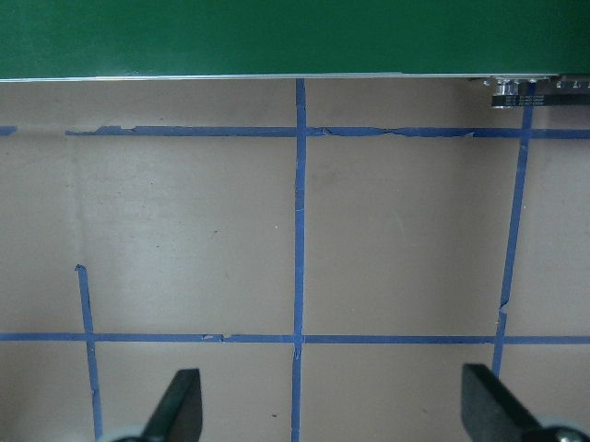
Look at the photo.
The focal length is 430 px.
**Question:** Camera distance of the surface at [25, 316], in m?
**Answer:** approx. 0.499m

**Question:** i need the depth for the surface at [541, 182]
[m]
**Answer:** approx. 0.464m

**Question:** How far does the camera sit from the surface at [145, 161], in m?
**Answer:** approx. 0.459m

**Question:** Quick one: depth of the surface at [17, 148], in m?
**Answer:** approx. 0.456m

**Question:** What distance is the surface at [205, 335] from the camera at, in m?
**Answer:** approx. 0.505m

**Question:** How far back from the lens is the surface at [148, 225], in m?
**Answer:** approx. 0.474m

